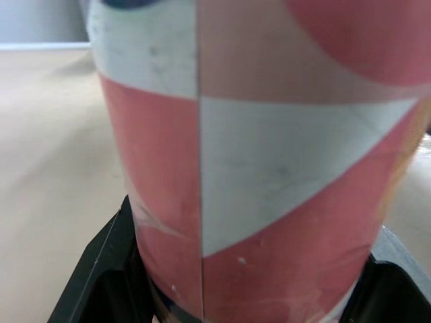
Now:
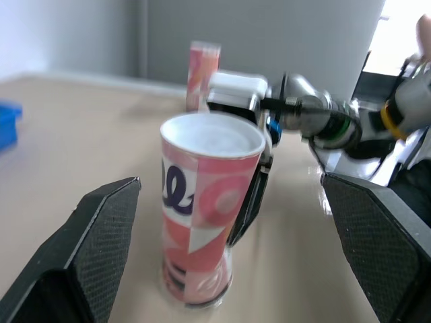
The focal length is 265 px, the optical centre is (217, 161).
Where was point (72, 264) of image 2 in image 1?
on the gripper
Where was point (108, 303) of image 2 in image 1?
on the gripper
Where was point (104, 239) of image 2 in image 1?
on the gripper
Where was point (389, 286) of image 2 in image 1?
on the gripper
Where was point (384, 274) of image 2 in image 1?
on the gripper
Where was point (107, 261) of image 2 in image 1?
on the gripper
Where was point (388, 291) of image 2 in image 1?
on the gripper
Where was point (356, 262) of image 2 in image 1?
on the gripper
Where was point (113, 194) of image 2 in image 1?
on the gripper
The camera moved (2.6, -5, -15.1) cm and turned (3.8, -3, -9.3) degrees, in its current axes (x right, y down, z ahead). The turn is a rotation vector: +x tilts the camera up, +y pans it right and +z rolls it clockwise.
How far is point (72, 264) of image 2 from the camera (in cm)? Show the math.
Same point in image 1: it moves with the camera, so can't triangulate
Depth by eye ≈ 5.7 cm
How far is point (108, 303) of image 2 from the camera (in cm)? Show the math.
Same point in image 1: it moves with the camera, so can't triangulate
Depth by eye ≈ 7.1 cm
